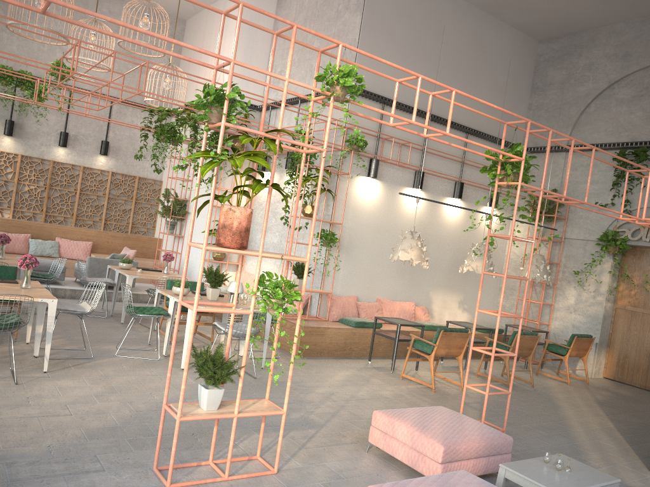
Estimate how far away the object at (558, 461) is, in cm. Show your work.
Endpoints: (543, 460), (569, 465)
True size ≈ 20.8 cm
Apparent size = sqrt((569 - 543)^2 + (465 - 460)^2) = 26 px
Focal length ≈ 560 px
Distance = focal length * true size / apparent size = 560 * 20.8 / 26 = 448.0 cm
